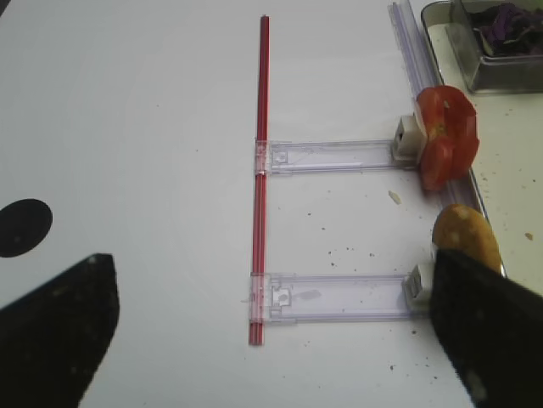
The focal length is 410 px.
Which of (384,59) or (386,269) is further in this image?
(384,59)

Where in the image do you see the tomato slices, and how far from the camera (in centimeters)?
[447, 137], 34.2 centimeters

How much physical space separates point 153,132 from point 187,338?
218 mm

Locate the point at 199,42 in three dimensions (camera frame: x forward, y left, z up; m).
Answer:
(0.515, 0.090, 0.175)

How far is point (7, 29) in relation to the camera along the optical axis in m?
0.555

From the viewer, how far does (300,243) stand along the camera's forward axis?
0.356 m

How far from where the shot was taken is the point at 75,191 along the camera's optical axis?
1.319 feet

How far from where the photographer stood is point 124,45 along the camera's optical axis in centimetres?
52.0

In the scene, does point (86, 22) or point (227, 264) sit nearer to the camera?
point (227, 264)

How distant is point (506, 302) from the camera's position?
0.274 feet

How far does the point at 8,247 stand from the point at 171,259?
0.150 m

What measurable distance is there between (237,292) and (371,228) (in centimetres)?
12.6

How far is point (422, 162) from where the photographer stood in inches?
14.46

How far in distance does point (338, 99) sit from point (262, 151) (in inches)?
4.08

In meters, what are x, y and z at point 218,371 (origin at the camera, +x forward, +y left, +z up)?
(0.305, 0.039, -0.136)

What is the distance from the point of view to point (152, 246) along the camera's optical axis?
364 mm

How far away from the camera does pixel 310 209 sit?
1.229ft

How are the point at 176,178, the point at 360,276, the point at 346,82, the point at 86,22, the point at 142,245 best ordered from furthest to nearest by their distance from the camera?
the point at 86,22 → the point at 346,82 → the point at 176,178 → the point at 142,245 → the point at 360,276
